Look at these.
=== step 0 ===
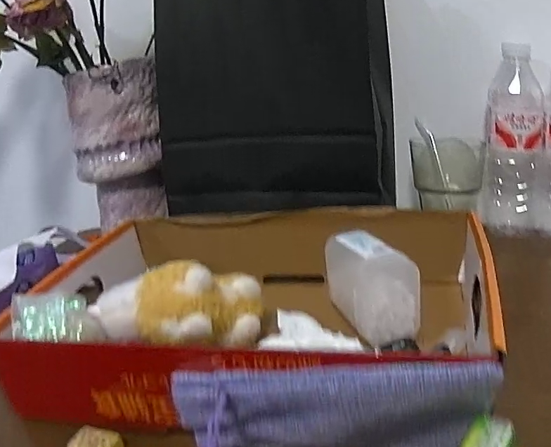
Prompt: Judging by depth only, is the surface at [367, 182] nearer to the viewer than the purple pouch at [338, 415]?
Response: No.

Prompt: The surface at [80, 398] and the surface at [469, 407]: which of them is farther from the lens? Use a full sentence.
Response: Of the surface at [80, 398] and the surface at [469, 407], the one with the larger depth is the surface at [80, 398].

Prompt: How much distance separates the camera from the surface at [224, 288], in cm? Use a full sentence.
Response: The depth of the surface at [224, 288] is 36.5 cm.

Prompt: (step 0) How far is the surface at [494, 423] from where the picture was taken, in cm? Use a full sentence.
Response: The surface at [494, 423] lies at roughly 20.3 cm from the camera.

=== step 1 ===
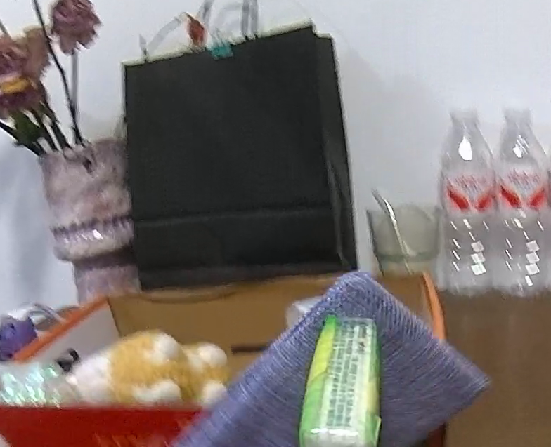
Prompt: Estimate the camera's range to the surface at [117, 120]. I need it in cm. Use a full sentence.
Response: The camera is separated from the surface at [117, 120] by 73.7 cm.

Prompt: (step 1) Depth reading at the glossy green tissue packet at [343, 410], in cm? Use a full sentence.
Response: The range from the camera to the glossy green tissue packet at [343, 410] is 11.6 cm.

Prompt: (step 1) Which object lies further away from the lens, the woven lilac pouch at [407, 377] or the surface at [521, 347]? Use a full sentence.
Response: Of the woven lilac pouch at [407, 377] and the surface at [521, 347], the one sitting further away is the surface at [521, 347].

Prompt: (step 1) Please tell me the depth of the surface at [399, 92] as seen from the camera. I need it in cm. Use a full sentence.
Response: The depth of the surface at [399, 92] is 61.5 cm.

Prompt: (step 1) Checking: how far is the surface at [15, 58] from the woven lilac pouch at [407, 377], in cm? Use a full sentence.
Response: From the surface at [15, 58] to the woven lilac pouch at [407, 377] it is 55.4 cm.

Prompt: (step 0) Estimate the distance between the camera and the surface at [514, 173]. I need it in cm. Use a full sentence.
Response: The camera sees the surface at [514, 173] at a depth of 53.5 cm.

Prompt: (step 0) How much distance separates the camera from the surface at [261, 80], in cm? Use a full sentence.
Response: The surface at [261, 80] is at a depth of 54.5 cm.

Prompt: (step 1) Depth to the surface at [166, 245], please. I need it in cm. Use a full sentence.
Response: Relative to the camera, the surface at [166, 245] sits at a depth of 61.9 cm.

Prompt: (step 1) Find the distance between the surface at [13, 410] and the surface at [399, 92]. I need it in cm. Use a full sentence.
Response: The surface at [13, 410] and the surface at [399, 92] are 52.9 cm apart.

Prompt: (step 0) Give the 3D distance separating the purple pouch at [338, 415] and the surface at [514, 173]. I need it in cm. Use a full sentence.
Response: In the real scene, the purple pouch at [338, 415] and the surface at [514, 173] are separated by 42.5 cm, point to point.

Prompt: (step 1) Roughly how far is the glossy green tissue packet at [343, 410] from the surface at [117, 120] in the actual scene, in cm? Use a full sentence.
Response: distance from the glossy green tissue packet at [343, 410] to the surface at [117, 120] is roughly 69.8 cm

